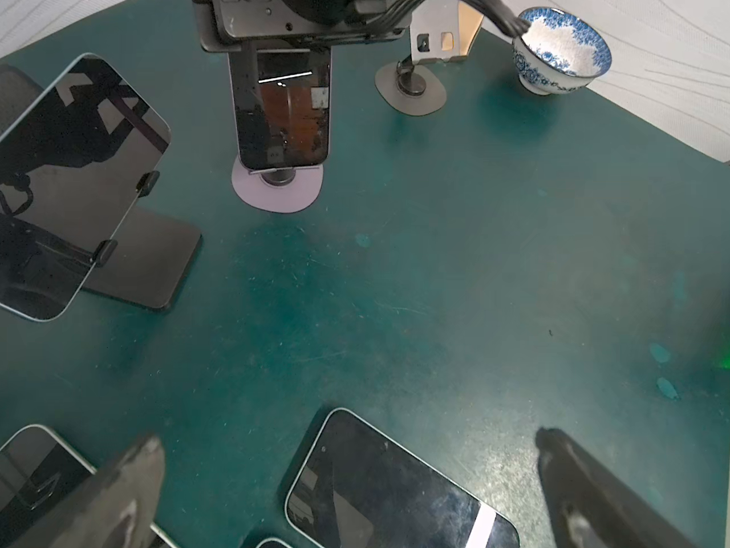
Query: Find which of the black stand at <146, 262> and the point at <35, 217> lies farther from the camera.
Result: black stand at <146, 262>
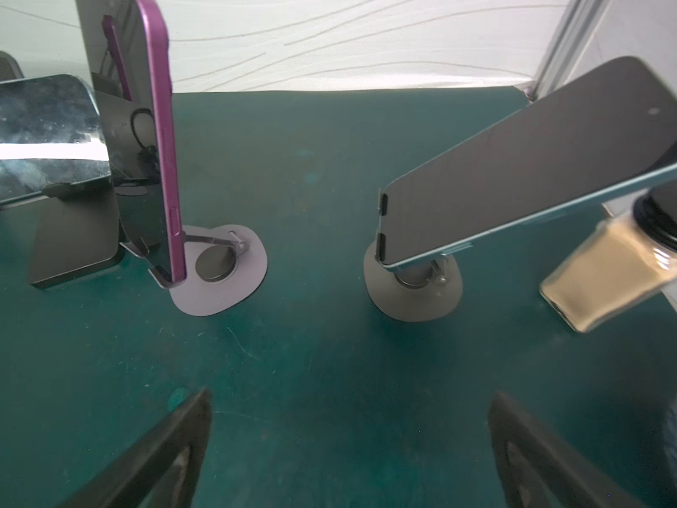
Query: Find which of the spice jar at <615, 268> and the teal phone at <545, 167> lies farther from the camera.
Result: spice jar
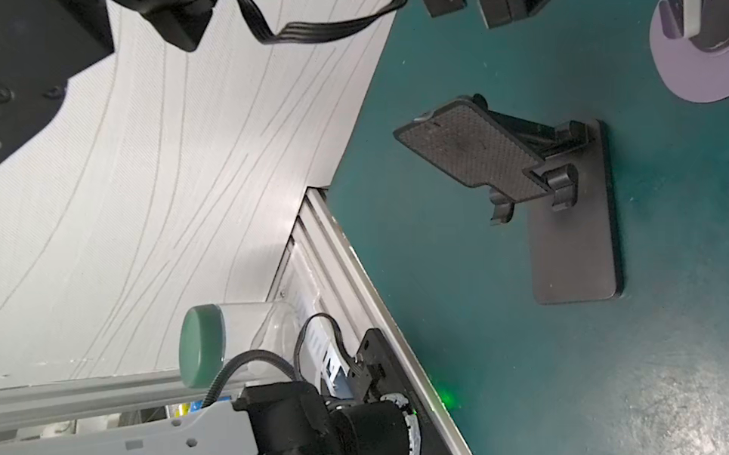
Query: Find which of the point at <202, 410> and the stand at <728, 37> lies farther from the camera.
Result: point at <202, 410>
